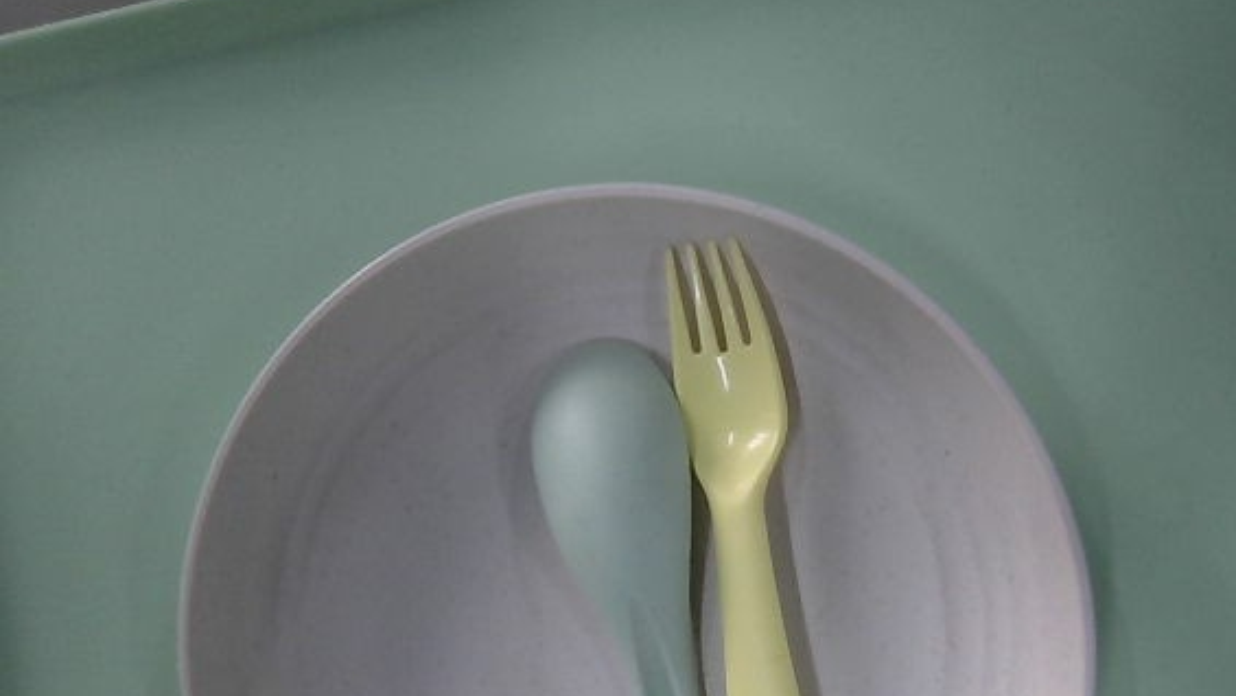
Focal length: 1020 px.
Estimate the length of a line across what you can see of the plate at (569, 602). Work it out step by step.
True span ~ 19.4 cm
Edge pixels: (182, 602), (1088, 602)
Span in pixels = 1088 - 182 = 906 px
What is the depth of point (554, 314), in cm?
23.4
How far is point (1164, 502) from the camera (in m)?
0.230
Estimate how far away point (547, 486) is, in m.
0.225
